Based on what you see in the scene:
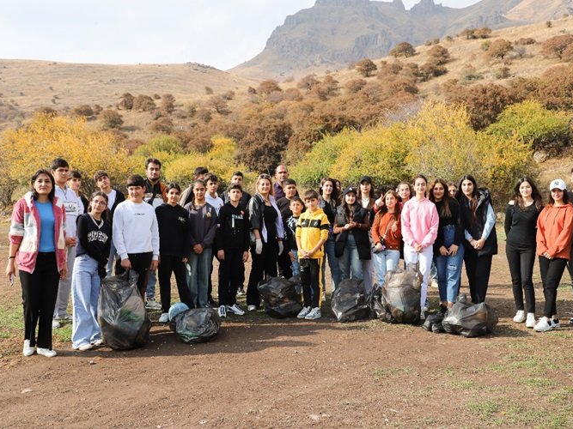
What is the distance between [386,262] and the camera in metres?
7.08

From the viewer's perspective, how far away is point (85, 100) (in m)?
68.9

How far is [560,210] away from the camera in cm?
578

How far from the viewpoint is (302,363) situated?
4.92 meters

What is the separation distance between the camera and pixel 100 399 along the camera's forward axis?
4134 mm

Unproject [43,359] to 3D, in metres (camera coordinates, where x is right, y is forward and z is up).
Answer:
(-2.60, 5.14, -1.56)

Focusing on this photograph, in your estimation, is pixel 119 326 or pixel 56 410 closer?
pixel 56 410

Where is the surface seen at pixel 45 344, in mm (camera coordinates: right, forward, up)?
(-2639, 5270, -1428)

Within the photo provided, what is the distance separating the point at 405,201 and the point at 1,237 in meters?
15.1

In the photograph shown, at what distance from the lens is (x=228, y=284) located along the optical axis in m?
6.95

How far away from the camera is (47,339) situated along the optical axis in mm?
5274

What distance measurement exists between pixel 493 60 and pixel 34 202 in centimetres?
5082

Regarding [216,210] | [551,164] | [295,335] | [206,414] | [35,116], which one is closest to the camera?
[206,414]

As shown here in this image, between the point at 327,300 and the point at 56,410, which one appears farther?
the point at 327,300

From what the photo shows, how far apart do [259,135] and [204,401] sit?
36.1 meters

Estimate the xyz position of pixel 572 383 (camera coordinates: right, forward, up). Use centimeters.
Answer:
(249, 419, -147)

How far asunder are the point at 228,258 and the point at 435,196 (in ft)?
9.98

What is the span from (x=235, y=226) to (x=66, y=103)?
225ft

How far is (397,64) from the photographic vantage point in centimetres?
5487

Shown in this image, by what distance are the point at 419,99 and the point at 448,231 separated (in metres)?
35.1

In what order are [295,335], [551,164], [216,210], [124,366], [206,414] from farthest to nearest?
1. [551,164]
2. [216,210]
3. [295,335]
4. [124,366]
5. [206,414]

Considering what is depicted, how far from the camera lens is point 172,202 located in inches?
252

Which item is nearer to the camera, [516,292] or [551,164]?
[516,292]
